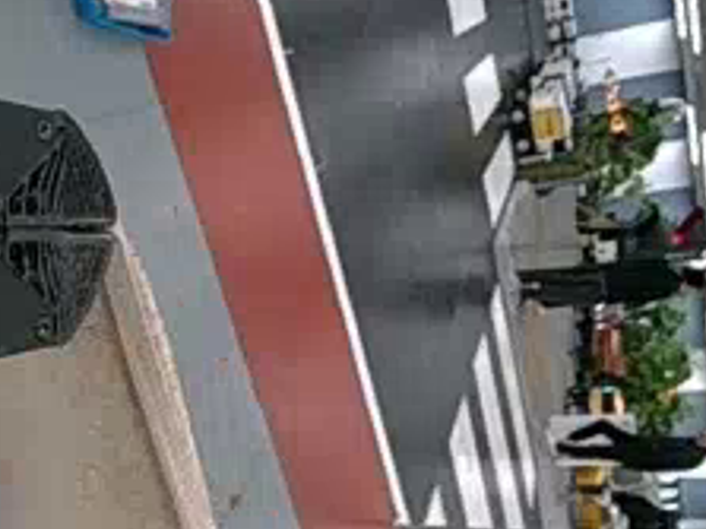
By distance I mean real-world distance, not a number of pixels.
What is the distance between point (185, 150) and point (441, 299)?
292.3 centimetres

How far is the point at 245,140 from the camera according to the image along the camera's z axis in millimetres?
2492

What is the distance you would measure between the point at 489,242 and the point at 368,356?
3354mm

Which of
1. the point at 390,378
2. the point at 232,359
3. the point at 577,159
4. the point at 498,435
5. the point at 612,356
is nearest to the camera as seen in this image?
the point at 232,359

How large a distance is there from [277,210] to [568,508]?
710.8 cm

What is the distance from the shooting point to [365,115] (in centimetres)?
372.9

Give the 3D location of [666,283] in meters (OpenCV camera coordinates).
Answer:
(2.718, 0.160, 5.995)

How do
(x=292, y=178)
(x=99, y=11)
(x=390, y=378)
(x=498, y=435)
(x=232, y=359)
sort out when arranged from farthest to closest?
(x=498, y=435) > (x=390, y=378) > (x=292, y=178) > (x=232, y=359) > (x=99, y=11)

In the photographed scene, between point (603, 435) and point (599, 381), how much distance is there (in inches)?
135.82

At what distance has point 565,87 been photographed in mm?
8517

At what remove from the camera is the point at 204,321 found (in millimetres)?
2145

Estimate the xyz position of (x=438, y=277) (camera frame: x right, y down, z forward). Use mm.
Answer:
(582, 82, 4725)

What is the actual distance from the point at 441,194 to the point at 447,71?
1271 mm

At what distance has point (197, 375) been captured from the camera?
2096mm

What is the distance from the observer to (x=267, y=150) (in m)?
2.657

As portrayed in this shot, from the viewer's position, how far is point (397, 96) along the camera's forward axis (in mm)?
4307

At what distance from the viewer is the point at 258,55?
2.659m

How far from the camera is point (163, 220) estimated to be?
2002 millimetres

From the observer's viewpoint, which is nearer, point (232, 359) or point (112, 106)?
point (112, 106)

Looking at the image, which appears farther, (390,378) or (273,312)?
(390,378)

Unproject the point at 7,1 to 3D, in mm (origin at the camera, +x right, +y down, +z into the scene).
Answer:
(-806, -613, 1547)

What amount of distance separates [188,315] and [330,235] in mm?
1166

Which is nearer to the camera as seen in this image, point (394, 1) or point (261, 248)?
point (261, 248)
